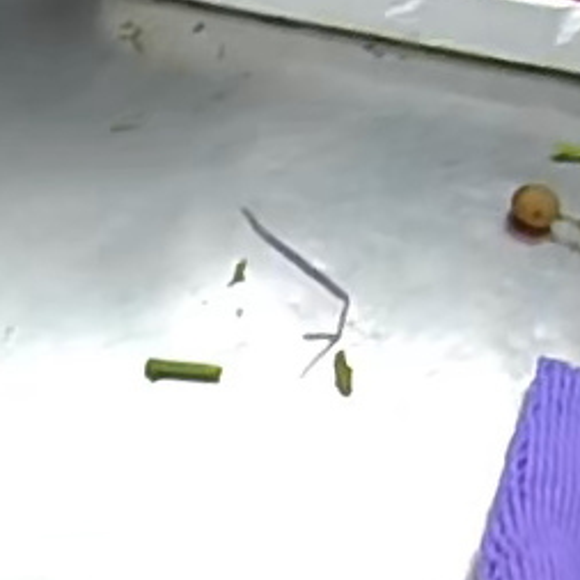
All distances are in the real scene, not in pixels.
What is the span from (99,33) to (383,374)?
0.333m

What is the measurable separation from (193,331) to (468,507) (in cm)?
17.7

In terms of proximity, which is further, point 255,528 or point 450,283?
point 450,283

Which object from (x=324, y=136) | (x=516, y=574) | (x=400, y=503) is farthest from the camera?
(x=324, y=136)

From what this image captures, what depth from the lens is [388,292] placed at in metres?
0.752

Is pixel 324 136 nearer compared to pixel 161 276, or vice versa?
pixel 161 276

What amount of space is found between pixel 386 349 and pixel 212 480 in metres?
0.125

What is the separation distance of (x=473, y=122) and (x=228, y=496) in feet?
1.086

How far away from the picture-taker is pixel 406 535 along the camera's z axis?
0.662 meters

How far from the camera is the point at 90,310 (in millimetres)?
725

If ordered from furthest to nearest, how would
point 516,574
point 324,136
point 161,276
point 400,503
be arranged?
1. point 324,136
2. point 161,276
3. point 400,503
4. point 516,574

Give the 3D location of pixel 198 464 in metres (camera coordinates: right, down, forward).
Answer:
(-0.048, 0.090, 0.675)

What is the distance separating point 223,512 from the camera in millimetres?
659

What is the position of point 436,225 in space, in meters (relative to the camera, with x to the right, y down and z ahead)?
(0.089, -0.039, 0.802)

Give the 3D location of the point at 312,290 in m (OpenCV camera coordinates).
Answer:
(0.013, 0.000, 0.750)

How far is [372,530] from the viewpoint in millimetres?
663

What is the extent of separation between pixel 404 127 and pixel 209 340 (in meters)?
0.222

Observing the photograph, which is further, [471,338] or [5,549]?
[471,338]

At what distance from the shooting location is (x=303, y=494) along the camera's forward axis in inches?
26.50

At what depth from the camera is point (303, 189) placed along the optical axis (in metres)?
0.801

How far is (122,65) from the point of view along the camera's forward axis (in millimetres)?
864

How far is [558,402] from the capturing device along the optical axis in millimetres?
698

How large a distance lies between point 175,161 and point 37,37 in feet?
0.499
